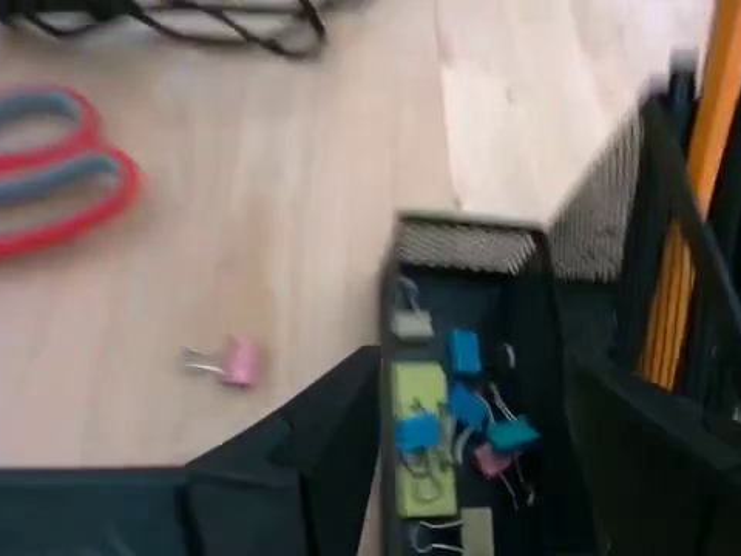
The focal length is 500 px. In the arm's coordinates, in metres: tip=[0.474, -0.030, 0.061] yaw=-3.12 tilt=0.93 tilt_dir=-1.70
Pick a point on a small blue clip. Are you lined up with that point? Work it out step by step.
Small blue clip: pixel (470, 410)
Going straight down, the gripper lands at: (415, 440)
Error right in the image: about 0.018 m
Error up in the image: about 0.012 m
Image right, in the arm's axes = (cos(yaw), sin(yaw)) = (cos(-3.12), sin(-3.12)) = (-1.000, -0.022)
Image up, in the arm's axes = (-sin(yaw), cos(yaw)) = (0.022, -1.000)
Move = error right * image right + error up * image up = 0.018 * (-1.000, -0.022) + 0.012 * (0.022, -1.000) = (-0.018, -0.012) m
New position = tip + move = (0.474, -0.030) + (-0.018, -0.012) = (0.456, -0.042) m
Distance to move = sqrt((-0.018)^2 + (-0.012)^2) = 0.022 m
Lined up (within 0.02 m)? 0.022 >= 0.02, so no
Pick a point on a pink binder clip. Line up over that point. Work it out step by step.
Pink binder clip: pixel (232, 363)
Going straight down, the gripper lands at: (415, 440)
Error right in the image: about -0.062 m
Error up in the image: about 0.022 m
Image right, in the arm's axes = (cos(yaw), sin(yaw)) = (cos(-3.12), sin(-3.12)) = (-1.000, -0.022)
Image up, in the arm's axes = (-sin(yaw), cos(yaw)) = (0.022, -1.000)
Move = error right * image right + error up * image up = -0.062 * (-1.000, -0.022) + 0.022 * (0.022, -1.000) = (0.062, -0.021) m
New position = tip + move = (0.474, -0.030) + (0.062, -0.021) = (0.536, -0.051) m
Distance to move = sqrt(0.062^2 + (-0.021)^2) = 0.065 m
Lined up to begin with (within 0.02 m)? 0.065 >= 0.02, so no
